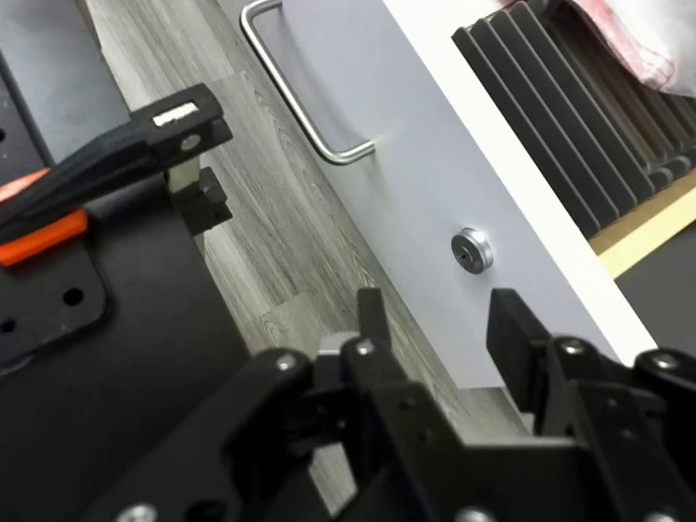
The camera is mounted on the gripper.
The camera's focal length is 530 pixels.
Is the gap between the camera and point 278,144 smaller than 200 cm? Yes.
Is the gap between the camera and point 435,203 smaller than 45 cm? Yes.
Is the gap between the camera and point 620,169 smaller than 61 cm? Yes.
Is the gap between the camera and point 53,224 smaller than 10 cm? No.
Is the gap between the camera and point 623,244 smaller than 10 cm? No.
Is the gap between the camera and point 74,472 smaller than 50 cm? Yes.
